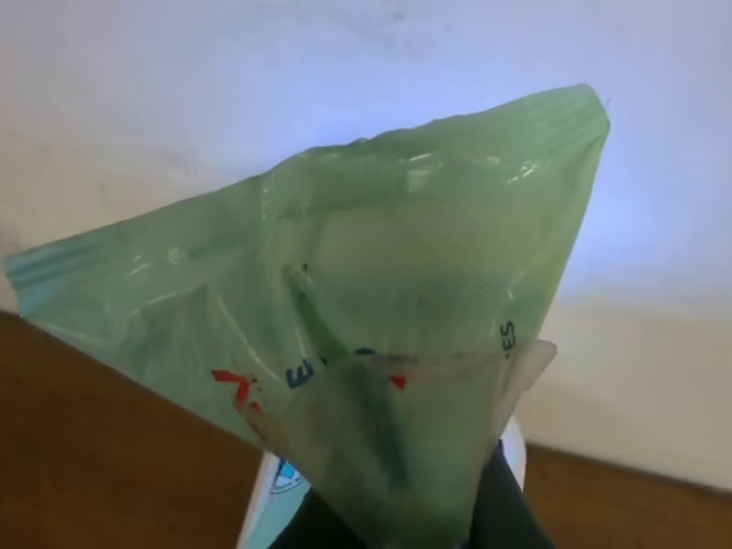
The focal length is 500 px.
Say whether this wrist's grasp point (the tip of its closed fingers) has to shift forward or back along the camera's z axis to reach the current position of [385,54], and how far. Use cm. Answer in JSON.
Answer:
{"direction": "forward", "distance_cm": 4.8}

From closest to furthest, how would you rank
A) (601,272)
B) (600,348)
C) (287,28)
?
(287,28)
(601,272)
(600,348)

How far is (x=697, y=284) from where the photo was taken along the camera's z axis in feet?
0.531

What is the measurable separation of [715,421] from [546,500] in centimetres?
8.5

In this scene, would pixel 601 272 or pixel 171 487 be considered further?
pixel 171 487

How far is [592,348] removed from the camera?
20.0cm

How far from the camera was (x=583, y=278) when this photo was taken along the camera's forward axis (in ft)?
0.573

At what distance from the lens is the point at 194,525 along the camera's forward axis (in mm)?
246

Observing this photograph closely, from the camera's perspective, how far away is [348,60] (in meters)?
0.148

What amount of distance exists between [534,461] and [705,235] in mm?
148

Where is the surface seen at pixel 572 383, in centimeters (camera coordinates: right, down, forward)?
(9.4, 5.0, 21.8)

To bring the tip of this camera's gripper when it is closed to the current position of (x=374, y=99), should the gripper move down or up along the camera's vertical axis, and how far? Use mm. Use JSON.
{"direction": "up", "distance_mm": 89}

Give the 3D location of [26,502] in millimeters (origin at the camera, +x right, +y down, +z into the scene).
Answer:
(-171, 116, 264)

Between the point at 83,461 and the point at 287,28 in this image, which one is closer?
the point at 287,28

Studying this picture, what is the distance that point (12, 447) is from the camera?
287mm

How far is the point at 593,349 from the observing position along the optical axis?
201 millimetres

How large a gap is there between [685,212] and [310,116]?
0.123 meters

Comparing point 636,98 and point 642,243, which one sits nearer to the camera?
point 636,98

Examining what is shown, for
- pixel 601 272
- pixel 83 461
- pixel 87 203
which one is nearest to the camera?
pixel 601 272

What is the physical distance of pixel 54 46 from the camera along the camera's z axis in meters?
0.190

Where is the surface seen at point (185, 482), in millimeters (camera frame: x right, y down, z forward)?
(-92, 107, 261)

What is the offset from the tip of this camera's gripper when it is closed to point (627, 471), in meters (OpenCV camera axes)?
(0.124, 0.065, 0.143)

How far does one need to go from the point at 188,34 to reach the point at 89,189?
0.362 feet

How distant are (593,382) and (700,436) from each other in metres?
0.060

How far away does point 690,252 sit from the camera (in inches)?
6.04

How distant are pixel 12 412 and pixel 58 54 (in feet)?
0.709

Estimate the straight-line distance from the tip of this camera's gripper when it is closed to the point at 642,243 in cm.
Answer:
11.4
